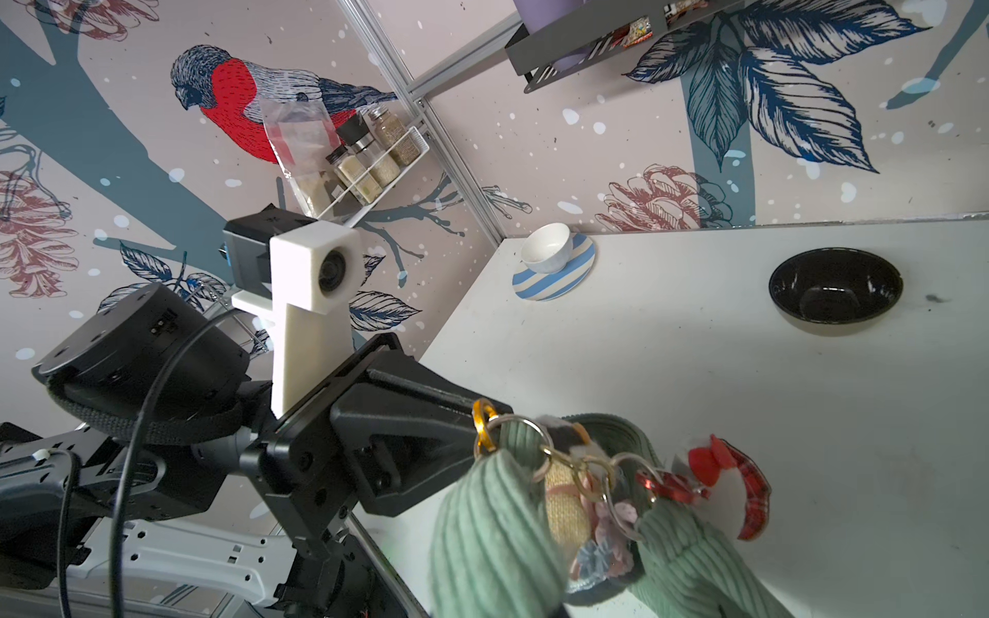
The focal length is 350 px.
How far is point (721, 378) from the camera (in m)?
0.460
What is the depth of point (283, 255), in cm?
13.8
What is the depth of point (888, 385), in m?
0.369
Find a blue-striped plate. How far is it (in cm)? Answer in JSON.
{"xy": [533, 286], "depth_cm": 77.8}
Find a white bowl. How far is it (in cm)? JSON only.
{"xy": [554, 254], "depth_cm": 71.0}
